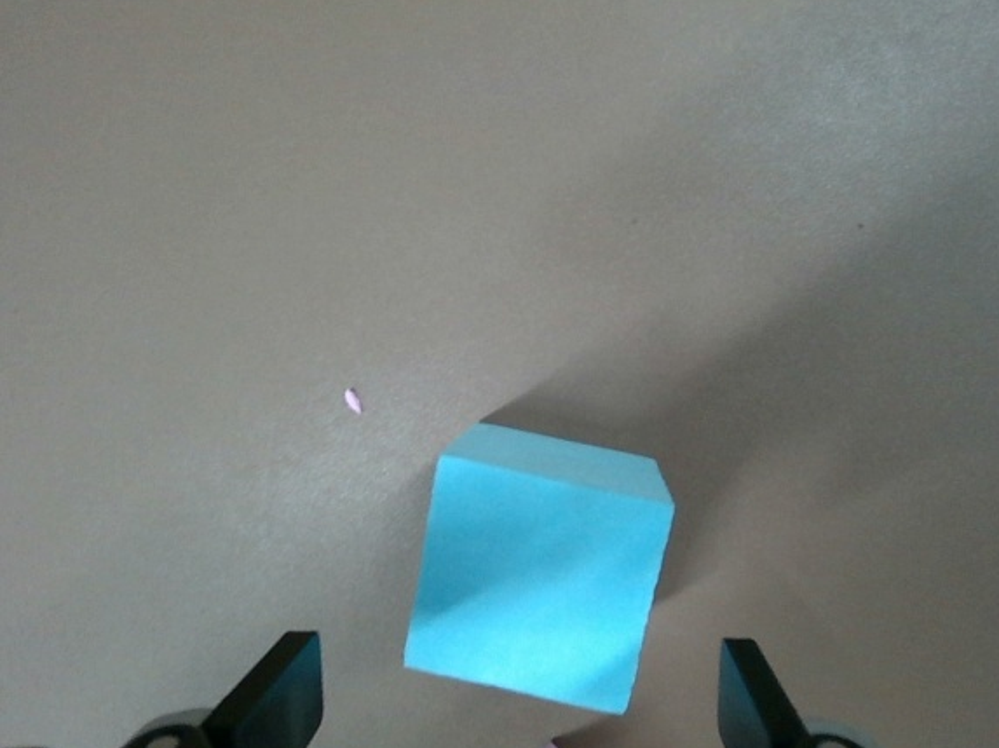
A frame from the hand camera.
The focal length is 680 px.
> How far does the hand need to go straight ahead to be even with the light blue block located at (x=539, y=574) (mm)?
11 mm
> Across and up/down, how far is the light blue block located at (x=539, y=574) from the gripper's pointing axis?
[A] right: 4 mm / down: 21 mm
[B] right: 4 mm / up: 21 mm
B
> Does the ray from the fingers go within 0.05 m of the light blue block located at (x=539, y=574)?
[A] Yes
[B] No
A
